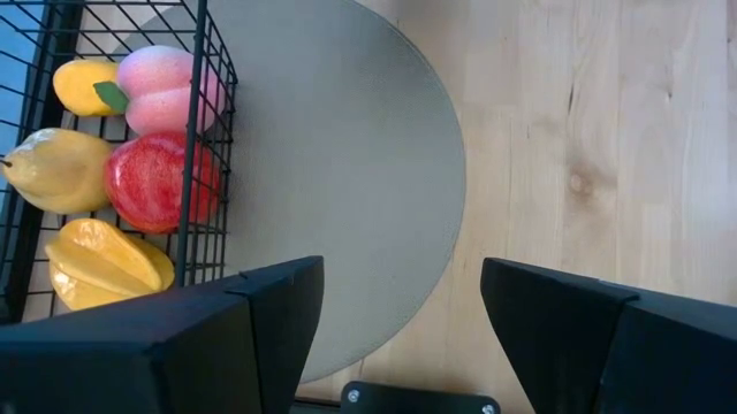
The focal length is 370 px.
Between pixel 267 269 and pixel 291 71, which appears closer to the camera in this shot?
pixel 267 269

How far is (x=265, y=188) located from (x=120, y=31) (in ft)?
0.65

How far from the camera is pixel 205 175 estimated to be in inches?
11.72

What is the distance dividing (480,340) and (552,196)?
0.14 metres

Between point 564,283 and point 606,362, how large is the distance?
1.6cm

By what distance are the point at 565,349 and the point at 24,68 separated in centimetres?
48.7

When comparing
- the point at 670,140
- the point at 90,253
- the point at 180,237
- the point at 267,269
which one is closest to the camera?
the point at 267,269

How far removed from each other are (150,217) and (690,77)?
0.48 m

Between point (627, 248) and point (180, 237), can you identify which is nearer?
point (180, 237)

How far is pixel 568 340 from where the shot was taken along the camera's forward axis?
0.07m

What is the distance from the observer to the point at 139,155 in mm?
280

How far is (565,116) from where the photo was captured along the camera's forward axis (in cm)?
33.9

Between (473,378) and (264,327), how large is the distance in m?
0.30

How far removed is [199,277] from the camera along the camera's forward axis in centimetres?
33.2

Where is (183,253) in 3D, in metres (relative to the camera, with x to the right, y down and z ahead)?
(-0.110, 0.026, 0.217)

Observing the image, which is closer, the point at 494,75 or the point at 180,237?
the point at 180,237

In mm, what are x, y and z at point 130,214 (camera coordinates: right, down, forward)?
(-186, 4, 286)

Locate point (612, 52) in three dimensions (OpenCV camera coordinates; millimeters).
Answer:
(225, -147, 344)

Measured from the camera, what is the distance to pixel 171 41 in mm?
366

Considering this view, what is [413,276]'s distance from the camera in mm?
326

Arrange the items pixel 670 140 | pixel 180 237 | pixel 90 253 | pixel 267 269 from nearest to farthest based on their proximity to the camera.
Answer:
pixel 267 269, pixel 180 237, pixel 90 253, pixel 670 140

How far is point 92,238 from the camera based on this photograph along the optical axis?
0.986 ft

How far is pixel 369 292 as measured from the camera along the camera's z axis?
1.069 ft
